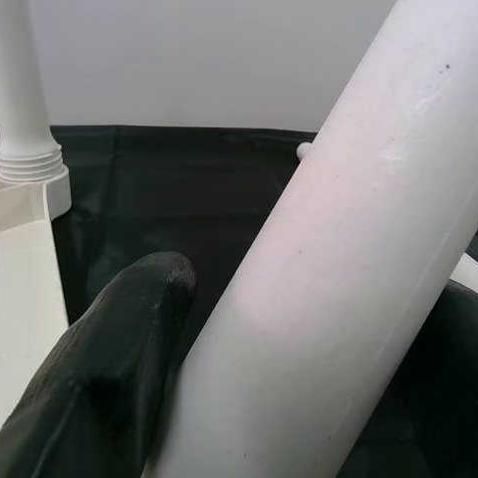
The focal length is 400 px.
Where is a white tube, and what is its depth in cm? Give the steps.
Position in the image: (327, 301)
Opposite edges: (281, 195), (442, 287)
Size in pixels = √((442 - 281)² + (287 - 195)²) = 185 px
Real size ≈ 3.2 cm
Distance = focal length × real size / size in pixels = 400 × 3.2 / 185 = 6.9 cm
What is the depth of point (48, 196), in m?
0.361
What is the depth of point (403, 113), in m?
0.064
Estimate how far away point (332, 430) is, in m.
0.067
